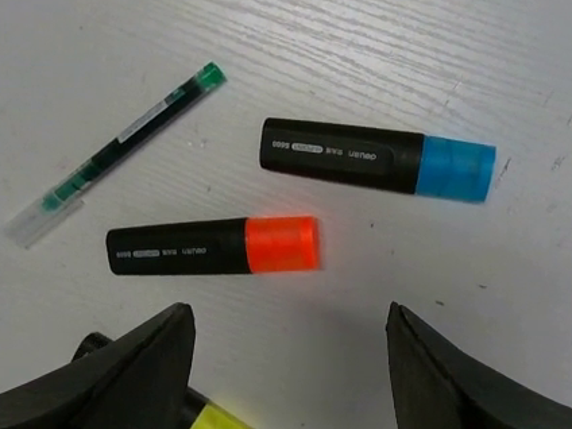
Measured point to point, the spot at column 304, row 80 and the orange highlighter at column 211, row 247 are 90 millimetres apart.
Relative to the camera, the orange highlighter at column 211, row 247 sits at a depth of 255 millimetres.
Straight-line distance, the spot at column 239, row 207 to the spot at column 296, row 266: 42 millimetres.
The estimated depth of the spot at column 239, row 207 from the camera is 265 millimetres.
